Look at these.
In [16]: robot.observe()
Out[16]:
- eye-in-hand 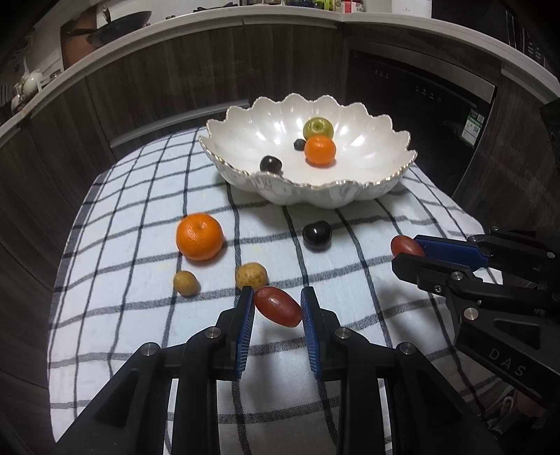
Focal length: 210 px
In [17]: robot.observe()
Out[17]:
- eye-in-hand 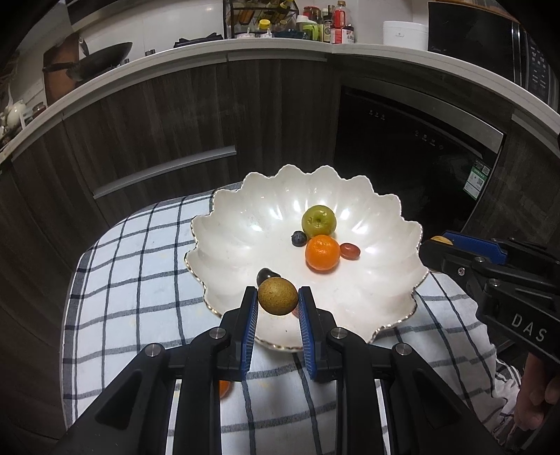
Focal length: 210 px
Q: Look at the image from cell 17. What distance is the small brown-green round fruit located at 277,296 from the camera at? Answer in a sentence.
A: The z-distance from the camera to the small brown-green round fruit located at 277,296 is 110 mm.
